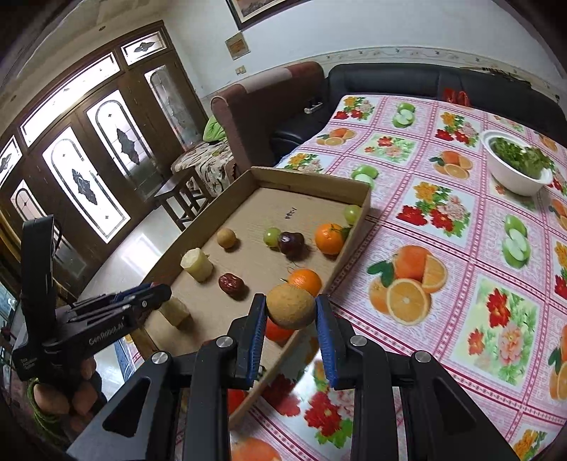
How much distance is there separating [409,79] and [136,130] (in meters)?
2.975

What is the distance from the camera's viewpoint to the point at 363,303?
0.191 metres

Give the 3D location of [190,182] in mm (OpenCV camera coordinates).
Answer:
(-1008, -628, 1991)

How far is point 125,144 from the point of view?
6.479ft

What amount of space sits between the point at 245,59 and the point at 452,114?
7.836 ft

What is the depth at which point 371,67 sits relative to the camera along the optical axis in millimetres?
1056

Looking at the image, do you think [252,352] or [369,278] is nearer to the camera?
[252,352]

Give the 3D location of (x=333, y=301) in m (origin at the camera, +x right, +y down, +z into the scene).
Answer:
(0.043, 0.055, 0.202)

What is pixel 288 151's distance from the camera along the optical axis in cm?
131.1

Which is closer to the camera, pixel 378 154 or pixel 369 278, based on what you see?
pixel 369 278

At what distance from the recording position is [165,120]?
226.3 cm

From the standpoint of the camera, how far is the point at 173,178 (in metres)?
1.685

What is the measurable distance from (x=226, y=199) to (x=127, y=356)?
28.2cm

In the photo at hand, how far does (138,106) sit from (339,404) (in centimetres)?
324.4

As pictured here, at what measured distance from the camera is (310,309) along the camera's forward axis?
11.0cm

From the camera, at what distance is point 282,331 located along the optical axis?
6.61 inches

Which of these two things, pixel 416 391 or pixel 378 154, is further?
pixel 378 154

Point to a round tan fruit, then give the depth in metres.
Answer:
[291,307], 0.108 metres
